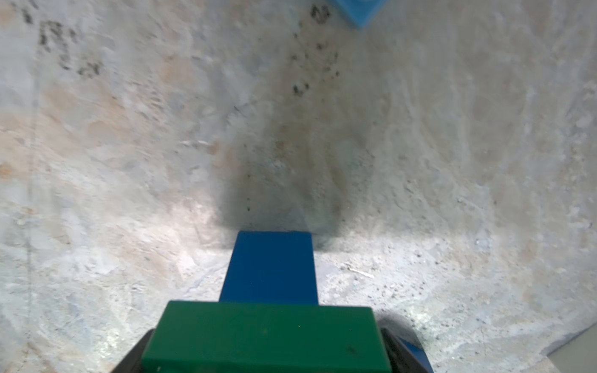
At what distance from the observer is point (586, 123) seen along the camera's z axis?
113mm

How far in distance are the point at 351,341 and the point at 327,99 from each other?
72mm

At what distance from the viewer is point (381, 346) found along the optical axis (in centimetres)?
7.6

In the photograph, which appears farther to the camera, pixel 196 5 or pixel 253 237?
pixel 253 237

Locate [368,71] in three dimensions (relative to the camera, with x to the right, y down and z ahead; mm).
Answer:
(23, -37, 102)

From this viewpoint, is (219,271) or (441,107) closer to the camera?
(441,107)

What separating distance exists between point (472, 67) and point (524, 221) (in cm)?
6.4

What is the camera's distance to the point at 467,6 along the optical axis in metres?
0.10

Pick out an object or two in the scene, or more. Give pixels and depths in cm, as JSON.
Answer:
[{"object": "green block", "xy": [268, 313], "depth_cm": 7.8}]

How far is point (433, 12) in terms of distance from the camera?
96mm

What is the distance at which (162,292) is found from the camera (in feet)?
0.44

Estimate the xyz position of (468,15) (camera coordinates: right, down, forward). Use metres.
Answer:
(0.053, -0.051, 0.097)

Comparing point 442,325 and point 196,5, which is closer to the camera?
point 196,5

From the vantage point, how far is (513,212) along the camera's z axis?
12.5 cm

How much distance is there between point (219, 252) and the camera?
128 millimetres

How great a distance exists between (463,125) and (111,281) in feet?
0.54

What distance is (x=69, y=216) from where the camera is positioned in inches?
4.66

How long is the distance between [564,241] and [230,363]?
0.460ft
